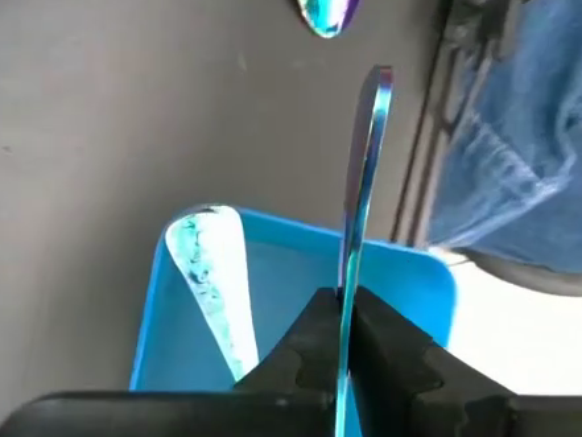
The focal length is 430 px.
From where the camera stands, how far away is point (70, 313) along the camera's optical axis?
0.198m

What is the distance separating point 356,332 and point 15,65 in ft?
0.633

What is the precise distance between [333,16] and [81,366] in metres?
0.222

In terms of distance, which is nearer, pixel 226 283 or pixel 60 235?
pixel 226 283

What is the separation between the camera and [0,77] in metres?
0.188

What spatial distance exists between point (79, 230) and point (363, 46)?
0.184m

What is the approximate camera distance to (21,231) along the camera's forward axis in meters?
0.191

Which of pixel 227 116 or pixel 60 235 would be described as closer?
pixel 60 235

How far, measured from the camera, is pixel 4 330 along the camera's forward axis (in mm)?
189

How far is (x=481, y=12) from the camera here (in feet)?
0.840

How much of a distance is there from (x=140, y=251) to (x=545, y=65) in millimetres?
284

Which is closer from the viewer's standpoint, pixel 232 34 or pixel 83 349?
pixel 83 349

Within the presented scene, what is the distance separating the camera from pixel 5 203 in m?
0.189

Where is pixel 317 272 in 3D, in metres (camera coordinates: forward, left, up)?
(0.232, -0.014, -0.030)

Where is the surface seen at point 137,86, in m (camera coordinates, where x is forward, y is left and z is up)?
(0.208, 0.074, 0.063)

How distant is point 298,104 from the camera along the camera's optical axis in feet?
0.778

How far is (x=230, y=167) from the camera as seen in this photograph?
0.735ft

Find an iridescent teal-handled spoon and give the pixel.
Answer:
(360, 239)
